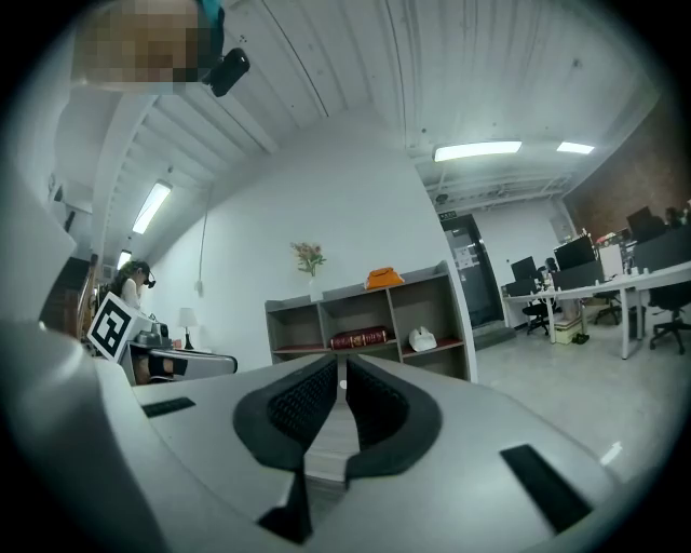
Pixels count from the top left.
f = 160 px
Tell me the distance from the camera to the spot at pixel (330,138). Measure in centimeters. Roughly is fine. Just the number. 111
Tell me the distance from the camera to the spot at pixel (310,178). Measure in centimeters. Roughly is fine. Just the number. 107
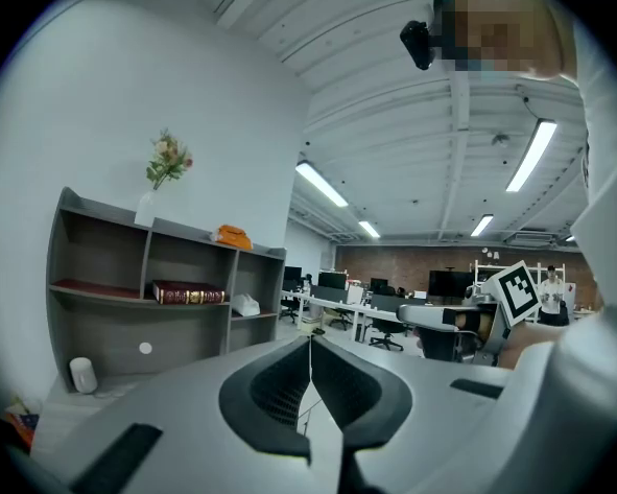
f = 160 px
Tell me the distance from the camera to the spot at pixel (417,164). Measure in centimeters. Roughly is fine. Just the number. 190
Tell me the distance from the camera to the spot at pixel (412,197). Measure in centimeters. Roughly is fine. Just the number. 272
